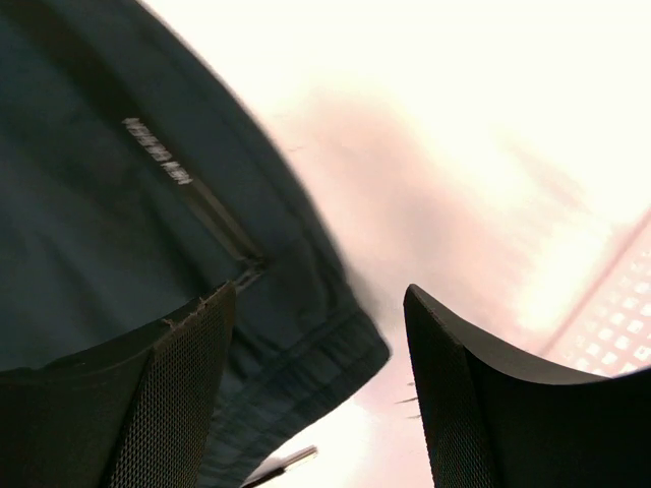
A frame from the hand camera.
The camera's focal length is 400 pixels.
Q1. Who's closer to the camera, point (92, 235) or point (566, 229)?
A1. point (92, 235)

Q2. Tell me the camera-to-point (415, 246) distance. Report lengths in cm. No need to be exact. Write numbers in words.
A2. twenty-two centimetres

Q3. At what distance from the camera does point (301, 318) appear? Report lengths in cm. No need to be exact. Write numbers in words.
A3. twenty centimetres

